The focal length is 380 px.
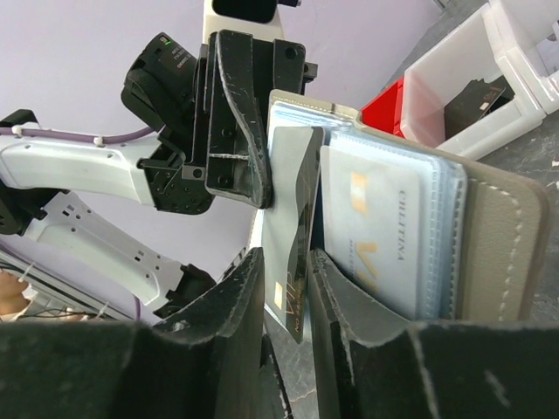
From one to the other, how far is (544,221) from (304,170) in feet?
0.278

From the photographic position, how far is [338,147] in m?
0.122

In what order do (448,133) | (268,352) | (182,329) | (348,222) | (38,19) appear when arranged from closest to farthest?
(182,329) < (348,222) < (448,133) < (268,352) < (38,19)

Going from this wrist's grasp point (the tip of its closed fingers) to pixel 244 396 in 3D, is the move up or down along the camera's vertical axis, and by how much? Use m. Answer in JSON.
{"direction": "down", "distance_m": 0.018}

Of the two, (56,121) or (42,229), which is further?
(56,121)

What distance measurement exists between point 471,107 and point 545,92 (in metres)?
0.129

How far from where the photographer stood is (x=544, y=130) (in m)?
0.347

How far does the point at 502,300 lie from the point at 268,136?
5.07 inches

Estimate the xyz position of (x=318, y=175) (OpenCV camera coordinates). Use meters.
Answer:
(0.014, -0.012, 0.134)

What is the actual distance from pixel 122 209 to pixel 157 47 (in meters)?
0.595

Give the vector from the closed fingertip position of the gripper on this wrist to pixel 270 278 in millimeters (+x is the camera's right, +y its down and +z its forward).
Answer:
(-7, 16, 30)

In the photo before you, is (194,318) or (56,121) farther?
(56,121)

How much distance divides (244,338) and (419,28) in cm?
92.9

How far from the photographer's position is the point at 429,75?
49.0 centimetres

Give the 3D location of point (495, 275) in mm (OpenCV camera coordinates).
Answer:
(50, 15, 85)

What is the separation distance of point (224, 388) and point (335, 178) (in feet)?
0.269

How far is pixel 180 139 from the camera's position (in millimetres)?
342

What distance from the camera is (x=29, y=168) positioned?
0.401m

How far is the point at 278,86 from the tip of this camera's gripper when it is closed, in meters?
0.122

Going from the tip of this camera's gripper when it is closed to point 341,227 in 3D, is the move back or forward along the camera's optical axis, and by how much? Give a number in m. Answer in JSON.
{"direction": "back", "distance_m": 0.025}

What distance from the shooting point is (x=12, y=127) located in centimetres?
40.6

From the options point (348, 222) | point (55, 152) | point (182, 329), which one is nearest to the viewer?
point (182, 329)

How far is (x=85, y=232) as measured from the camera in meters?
0.484

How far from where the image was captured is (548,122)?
0.350 m

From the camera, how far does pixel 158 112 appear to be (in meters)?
0.321

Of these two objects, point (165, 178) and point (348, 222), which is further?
point (165, 178)

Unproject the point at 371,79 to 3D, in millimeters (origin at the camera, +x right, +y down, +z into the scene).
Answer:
(208, -293, 844)
